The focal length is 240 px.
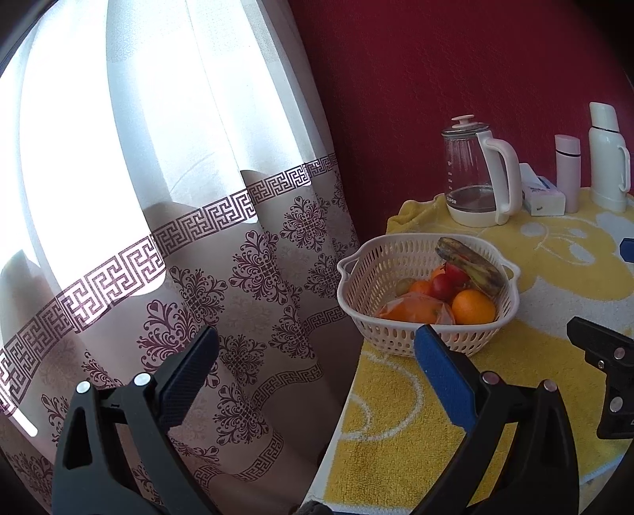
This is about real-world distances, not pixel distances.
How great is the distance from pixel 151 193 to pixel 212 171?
0.112m

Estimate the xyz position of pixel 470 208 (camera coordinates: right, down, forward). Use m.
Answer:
(0.288, -0.094, 0.377)

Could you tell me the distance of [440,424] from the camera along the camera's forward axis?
13.3 centimetres

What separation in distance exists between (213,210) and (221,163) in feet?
0.265

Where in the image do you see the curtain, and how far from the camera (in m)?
[166,221], 0.350 m

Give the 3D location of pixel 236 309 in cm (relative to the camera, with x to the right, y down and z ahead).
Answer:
(-14.7, 9.5, 44.0)

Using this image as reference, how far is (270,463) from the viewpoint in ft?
1.101

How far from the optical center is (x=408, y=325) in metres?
0.155

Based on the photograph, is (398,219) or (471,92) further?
(471,92)

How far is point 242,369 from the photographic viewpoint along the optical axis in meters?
0.459

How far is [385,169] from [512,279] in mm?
784

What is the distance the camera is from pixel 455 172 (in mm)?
372

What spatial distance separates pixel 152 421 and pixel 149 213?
374mm

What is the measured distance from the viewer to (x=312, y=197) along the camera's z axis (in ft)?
1.950

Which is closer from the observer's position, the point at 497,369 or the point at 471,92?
the point at 497,369

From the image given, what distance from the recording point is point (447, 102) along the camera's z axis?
64.9 cm

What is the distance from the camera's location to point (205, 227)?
0.378 meters

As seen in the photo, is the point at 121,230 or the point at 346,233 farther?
the point at 346,233
